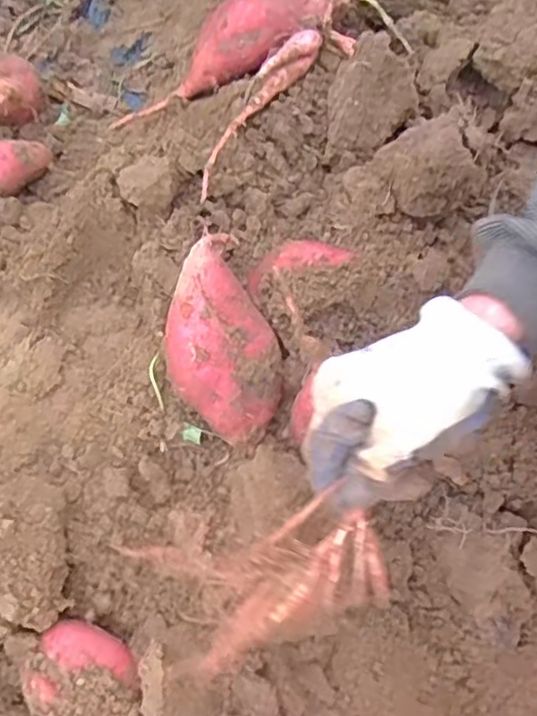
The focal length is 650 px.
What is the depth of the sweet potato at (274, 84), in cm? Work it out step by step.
Edge pixels: (320, 32), (201, 183)
Actual span ≈ 16.5 cm
Apparent span = √((320 - 201)² + (183 - 32)²) = 192 px
Depth = focal length · actual span / apparent span = 650 · 16.5 / 192 = 55.9 cm
